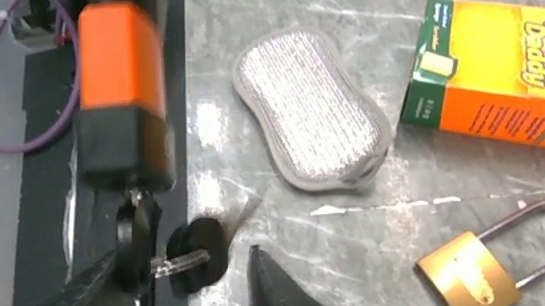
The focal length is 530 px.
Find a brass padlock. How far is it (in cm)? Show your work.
Position in the image: (464, 270)
Edge pixels: (491, 226), (526, 284)
Size in the image = sqrt((526 - 491)^2 + (284 - 226)^2) = 68 px
True size ≈ 4.5 cm
Depth = focal length * true size / size in the image = 530 * 4.5 / 68 = 35.1 cm
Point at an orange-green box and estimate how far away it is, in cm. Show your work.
Position in the image: (503, 71)
Edge pixels: (511, 140), (524, 5)
Size in the image = sqrt((524 - 511)^2 + (140 - 5)^2) = 136 px
True size ≈ 9.4 cm
Depth = focal length * true size / size in the image = 530 * 9.4 / 136 = 36.6 cm
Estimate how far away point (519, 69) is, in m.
0.345
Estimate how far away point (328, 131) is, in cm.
41.6
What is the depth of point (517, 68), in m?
0.346
